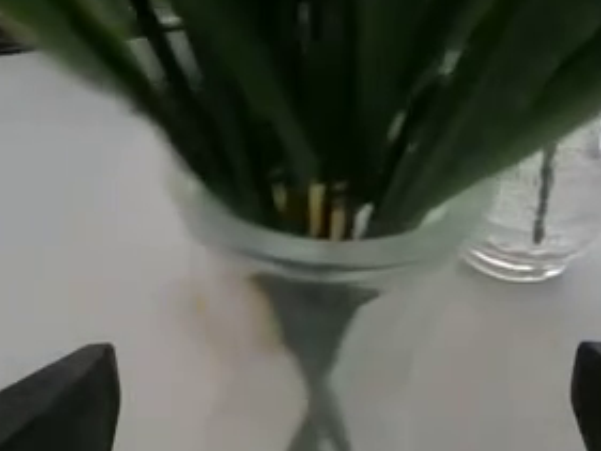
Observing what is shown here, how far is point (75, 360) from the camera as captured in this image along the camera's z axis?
0.096 m

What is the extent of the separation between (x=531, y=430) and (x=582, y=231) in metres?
0.088

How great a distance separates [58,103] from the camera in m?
0.438

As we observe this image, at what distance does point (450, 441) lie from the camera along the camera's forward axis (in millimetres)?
237

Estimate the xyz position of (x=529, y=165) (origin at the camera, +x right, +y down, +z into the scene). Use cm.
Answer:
(8.8, -2.3, 27.1)

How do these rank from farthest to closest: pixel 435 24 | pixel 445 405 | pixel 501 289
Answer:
pixel 501 289 → pixel 445 405 → pixel 435 24

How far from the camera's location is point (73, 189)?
14.09 inches

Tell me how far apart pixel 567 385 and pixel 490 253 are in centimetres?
6.6

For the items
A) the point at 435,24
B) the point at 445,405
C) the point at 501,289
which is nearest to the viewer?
the point at 435,24

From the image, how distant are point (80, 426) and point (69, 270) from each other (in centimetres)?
22.9

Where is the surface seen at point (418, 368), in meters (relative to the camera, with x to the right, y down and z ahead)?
(0.045, 0.055, 0.266)

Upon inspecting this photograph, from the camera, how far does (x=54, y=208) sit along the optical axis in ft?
1.124

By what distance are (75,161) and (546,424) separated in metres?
0.272

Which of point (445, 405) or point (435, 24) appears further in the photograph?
point (445, 405)

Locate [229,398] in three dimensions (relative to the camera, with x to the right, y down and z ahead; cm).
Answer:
(-2.6, 6.3, 24.8)

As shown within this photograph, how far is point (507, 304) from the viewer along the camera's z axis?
300 mm

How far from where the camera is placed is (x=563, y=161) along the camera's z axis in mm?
267

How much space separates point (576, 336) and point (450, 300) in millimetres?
53

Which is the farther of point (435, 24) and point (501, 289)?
point (501, 289)

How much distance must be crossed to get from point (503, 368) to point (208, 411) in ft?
0.375

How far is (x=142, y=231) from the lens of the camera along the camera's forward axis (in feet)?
1.080

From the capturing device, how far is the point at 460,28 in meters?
0.070
